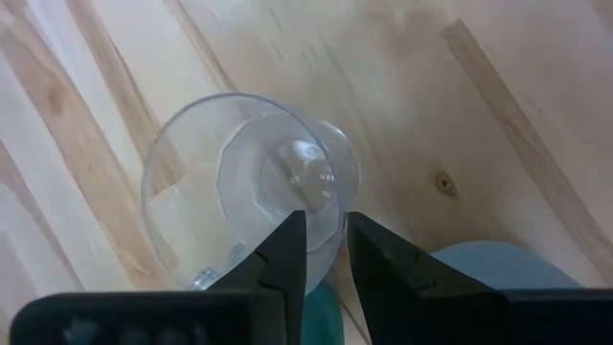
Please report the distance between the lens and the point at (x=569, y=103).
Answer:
In this image, the depth of the point at (x=569, y=103) is roughly 14.5 centimeters.
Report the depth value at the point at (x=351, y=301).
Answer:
The range from the camera to the point at (x=351, y=301) is 18.3 centimeters.
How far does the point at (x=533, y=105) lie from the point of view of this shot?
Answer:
The distance from the camera to the point at (x=533, y=105) is 14.9 centimeters.
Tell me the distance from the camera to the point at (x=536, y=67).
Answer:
The range from the camera to the point at (x=536, y=67) is 14.7 centimeters.
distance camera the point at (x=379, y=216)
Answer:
The range from the camera to the point at (x=379, y=216) is 17.4 centimeters.
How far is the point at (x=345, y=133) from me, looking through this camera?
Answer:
The z-distance from the camera to the point at (x=345, y=133) is 17.4 centimeters.
